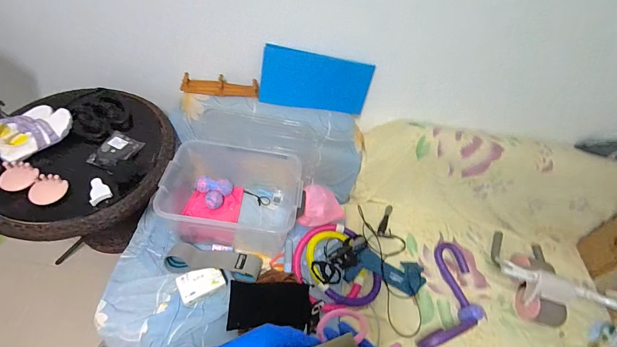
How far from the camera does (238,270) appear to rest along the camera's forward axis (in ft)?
3.378

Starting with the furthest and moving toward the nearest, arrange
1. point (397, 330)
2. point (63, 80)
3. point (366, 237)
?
point (63, 80), point (366, 237), point (397, 330)

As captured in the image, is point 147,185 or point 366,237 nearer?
point 147,185

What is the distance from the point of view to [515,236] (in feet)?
4.522

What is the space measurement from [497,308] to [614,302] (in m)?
0.329

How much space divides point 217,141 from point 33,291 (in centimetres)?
106.2

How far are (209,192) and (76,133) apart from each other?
0.490 metres

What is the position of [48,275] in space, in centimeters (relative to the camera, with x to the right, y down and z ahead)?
(-117.9, 46.1, 134.8)

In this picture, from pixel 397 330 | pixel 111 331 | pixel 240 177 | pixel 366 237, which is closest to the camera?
pixel 111 331

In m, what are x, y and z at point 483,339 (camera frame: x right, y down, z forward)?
(0.554, 0.529, 1.053)

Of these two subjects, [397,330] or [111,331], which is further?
[397,330]

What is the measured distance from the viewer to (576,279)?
1237 mm

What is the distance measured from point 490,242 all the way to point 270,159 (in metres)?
0.930

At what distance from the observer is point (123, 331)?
904 millimetres

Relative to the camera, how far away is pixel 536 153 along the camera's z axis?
3.817 ft

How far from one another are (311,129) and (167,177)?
0.538m

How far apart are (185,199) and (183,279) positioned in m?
0.341

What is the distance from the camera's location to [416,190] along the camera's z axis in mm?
1274

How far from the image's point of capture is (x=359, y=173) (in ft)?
4.178

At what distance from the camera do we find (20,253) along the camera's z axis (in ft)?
4.298

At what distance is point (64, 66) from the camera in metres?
1.509

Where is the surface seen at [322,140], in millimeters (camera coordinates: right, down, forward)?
(48, -124, 1177)

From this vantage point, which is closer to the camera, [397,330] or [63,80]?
[397,330]
